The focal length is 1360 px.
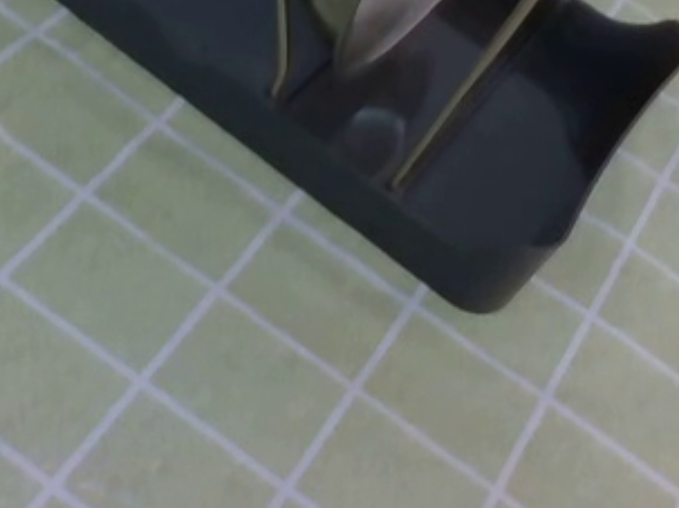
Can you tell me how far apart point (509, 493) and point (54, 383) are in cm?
13.4

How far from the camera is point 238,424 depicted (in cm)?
37.3

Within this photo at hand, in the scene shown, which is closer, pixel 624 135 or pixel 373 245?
pixel 373 245

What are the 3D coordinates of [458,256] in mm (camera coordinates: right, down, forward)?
(36, 1, 412)

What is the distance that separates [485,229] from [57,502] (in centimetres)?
17.9

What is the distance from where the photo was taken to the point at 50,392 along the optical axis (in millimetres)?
355

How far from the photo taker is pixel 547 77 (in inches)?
20.06

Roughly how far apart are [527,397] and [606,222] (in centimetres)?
8.6

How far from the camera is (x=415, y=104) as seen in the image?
1.558 feet

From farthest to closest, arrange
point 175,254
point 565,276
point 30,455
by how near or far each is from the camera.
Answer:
point 565,276 > point 175,254 > point 30,455

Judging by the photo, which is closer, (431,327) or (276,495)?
(276,495)

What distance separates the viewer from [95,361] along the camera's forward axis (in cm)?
36.5

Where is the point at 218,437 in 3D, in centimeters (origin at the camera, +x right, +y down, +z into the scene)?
(-3.3, 5.0, 36.8)

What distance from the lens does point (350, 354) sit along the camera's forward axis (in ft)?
1.31

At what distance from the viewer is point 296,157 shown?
1.384ft

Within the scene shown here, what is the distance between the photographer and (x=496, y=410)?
41.1cm

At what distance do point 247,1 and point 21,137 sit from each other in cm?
11.0

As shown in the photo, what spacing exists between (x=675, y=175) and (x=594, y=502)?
5.84 inches

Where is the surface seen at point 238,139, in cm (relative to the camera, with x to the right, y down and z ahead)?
(-3.2, -3.6, 42.9)

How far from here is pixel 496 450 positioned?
402 mm

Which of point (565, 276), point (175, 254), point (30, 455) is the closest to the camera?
point (30, 455)

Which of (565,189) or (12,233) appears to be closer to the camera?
(12,233)
